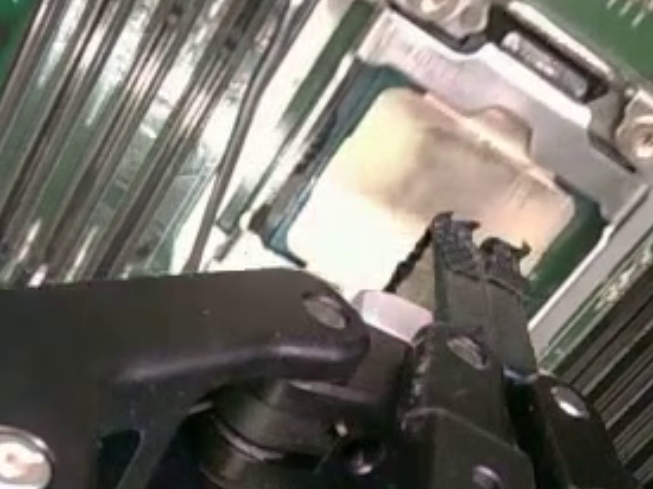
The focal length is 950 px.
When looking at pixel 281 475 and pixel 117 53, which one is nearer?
pixel 281 475

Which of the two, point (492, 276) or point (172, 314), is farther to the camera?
point (492, 276)

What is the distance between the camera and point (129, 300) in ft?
0.32

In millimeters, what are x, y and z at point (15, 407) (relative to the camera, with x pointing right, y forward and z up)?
(-25, 76, -13)

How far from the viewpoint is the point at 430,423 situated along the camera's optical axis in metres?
0.10

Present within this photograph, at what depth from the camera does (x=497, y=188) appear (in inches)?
6.76

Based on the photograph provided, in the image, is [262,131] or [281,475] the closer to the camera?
[281,475]

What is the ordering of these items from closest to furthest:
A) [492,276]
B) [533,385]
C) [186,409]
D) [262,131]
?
[186,409], [533,385], [492,276], [262,131]

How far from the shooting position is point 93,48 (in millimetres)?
170

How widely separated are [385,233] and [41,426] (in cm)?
10.9

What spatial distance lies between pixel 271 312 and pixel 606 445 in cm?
4.6

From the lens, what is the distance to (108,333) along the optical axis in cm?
9.1

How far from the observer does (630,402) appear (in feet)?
0.65

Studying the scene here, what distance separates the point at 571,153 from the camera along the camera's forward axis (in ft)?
0.55

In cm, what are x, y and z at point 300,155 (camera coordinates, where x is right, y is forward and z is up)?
(-0.4, 17.5, 1.6)

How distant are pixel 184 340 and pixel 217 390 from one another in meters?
0.01

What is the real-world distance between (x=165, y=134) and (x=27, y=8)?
0.101 ft

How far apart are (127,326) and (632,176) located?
11.0 cm

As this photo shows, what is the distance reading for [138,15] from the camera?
0.549 ft

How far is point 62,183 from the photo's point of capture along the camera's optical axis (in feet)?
0.60

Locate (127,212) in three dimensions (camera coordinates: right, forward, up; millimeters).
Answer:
(-38, 185, 6)

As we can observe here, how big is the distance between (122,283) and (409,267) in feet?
0.25

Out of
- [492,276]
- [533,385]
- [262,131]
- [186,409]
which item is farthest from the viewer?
[262,131]
